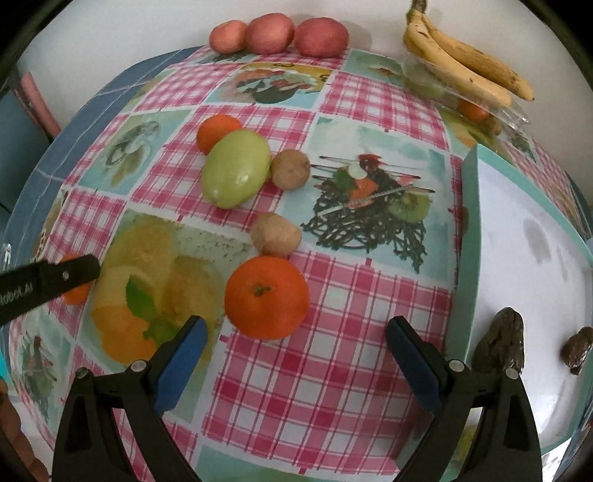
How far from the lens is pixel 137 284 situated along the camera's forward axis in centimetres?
12.5

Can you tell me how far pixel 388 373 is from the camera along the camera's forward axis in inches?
4.18

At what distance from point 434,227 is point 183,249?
170 mm

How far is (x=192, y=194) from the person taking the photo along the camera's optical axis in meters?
0.148

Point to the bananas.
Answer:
(467,63)

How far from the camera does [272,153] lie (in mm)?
159

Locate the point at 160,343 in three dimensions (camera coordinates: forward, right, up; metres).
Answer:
(0.113, -0.081, -0.053)

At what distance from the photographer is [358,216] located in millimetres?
140

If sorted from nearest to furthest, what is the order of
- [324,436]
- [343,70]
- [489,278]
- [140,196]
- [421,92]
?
[324,436]
[489,278]
[140,196]
[421,92]
[343,70]

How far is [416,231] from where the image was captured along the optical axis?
0.446 ft

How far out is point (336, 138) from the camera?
163mm

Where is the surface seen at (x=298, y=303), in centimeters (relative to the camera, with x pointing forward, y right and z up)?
(9.6, 0.1, -2.1)

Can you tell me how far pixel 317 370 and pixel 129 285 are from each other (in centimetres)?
13.2

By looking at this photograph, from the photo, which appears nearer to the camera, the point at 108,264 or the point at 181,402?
the point at 181,402

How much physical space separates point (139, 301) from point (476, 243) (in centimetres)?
21.0

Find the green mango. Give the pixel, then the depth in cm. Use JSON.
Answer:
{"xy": [236, 169], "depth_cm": 11.6}

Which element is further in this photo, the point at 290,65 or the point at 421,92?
the point at 290,65

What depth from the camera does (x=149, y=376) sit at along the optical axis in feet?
0.198

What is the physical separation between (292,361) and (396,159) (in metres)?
0.160
